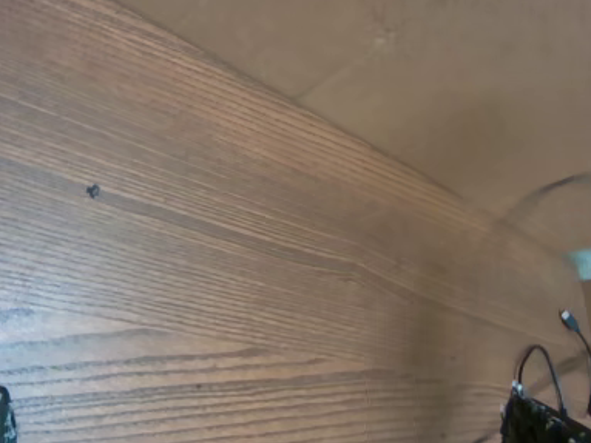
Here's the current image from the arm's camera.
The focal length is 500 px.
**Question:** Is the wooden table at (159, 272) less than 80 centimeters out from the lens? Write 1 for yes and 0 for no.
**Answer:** 1

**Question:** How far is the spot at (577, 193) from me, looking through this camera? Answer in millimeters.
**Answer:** 714 millimeters

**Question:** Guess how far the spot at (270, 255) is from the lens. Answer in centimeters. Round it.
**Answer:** 45 centimeters

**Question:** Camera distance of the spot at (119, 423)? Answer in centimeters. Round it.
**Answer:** 32 centimeters

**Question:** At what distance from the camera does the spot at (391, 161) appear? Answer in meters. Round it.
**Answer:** 0.63 meters

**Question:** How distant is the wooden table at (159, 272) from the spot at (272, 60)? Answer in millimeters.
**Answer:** 230 millimeters

